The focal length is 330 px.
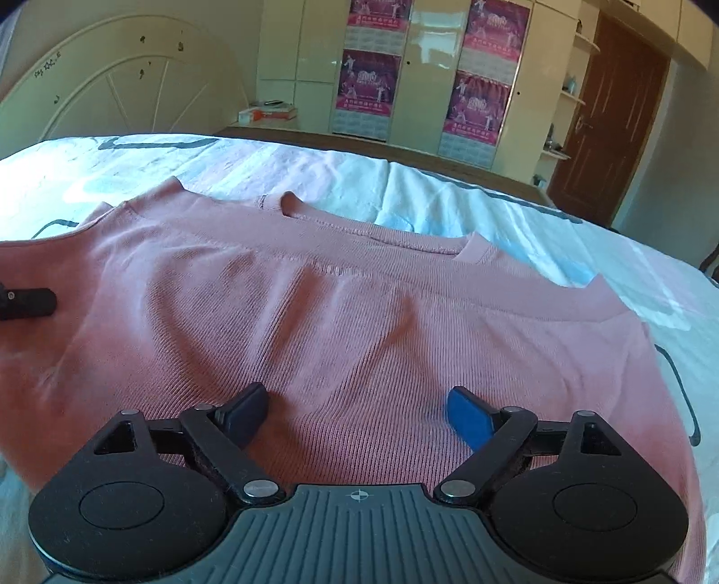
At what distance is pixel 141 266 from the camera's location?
0.667 ft

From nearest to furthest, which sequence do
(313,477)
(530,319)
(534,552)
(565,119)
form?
(534,552), (313,477), (530,319), (565,119)

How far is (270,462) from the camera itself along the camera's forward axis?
121mm

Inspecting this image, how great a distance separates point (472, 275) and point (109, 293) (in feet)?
0.876

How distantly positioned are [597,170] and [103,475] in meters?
3.473

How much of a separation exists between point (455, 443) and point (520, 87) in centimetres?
248.5

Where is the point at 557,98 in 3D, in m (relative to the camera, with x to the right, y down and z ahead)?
(1.397, -1.501, 1.702)

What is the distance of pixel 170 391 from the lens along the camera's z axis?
136 mm

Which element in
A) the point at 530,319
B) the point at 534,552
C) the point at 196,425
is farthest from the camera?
the point at 530,319

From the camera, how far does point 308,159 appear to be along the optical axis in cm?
40.4

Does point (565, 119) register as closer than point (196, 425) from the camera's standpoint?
No

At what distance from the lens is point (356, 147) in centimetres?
161.0

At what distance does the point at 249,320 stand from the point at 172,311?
0.048 metres

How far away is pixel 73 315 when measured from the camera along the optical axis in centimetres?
16.4

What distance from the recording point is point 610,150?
216.8 cm

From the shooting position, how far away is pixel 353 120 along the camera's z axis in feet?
6.922

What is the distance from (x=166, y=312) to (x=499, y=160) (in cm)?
250.4

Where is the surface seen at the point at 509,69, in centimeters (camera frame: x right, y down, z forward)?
(100.7, -162.7, 165.7)

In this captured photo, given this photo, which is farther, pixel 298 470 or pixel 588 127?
pixel 588 127

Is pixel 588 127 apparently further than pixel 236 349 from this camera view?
Yes

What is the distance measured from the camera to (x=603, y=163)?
2.267m

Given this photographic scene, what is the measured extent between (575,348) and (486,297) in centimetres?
7.7

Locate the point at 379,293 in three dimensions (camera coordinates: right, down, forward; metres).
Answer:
(0.012, -0.011, 0.207)
